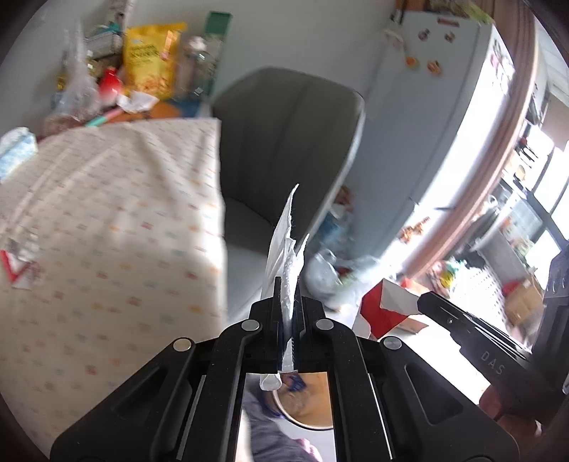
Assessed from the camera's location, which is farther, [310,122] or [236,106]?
[236,106]

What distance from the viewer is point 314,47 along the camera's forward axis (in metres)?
0.703

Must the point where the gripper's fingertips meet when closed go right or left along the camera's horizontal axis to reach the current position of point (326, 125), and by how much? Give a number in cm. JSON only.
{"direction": "right", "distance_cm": 10.6}

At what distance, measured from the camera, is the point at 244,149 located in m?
0.650

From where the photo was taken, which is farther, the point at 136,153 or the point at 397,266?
the point at 397,266

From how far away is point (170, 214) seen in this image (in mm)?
215

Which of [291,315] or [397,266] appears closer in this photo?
[291,315]

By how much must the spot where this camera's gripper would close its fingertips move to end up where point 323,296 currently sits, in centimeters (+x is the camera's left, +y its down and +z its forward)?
(-18.1, 28.5, 83.5)

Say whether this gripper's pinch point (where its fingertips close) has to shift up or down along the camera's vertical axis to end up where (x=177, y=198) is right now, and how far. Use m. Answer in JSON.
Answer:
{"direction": "up", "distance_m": 0.069}

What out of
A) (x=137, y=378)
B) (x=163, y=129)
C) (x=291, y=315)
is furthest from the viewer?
(x=163, y=129)

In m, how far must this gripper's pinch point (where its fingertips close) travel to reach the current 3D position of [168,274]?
0.107

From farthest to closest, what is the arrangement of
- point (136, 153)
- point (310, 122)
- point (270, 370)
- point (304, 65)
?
point (304, 65) > point (310, 122) > point (136, 153) > point (270, 370)

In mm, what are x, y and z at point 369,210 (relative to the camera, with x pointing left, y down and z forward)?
(-413, -81, 1003)

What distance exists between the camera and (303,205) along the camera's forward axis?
55.2 centimetres

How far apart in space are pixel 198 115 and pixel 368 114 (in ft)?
2.637

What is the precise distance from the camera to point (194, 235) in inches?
8.07

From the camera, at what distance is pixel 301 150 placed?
560 mm

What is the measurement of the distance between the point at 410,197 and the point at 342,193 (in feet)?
1.285

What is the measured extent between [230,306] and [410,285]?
1057mm

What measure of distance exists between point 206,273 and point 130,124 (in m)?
0.425

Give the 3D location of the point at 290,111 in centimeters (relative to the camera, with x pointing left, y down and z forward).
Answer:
(-1.6, -33.5, 57.0)

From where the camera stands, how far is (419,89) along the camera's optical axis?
2.004ft

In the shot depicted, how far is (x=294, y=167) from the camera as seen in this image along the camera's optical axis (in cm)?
58.3

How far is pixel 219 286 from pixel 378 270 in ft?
2.642

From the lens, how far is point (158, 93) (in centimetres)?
53.5

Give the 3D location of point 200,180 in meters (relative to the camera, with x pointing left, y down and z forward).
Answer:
(0.113, -0.063, 0.276)

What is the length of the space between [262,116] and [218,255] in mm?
524
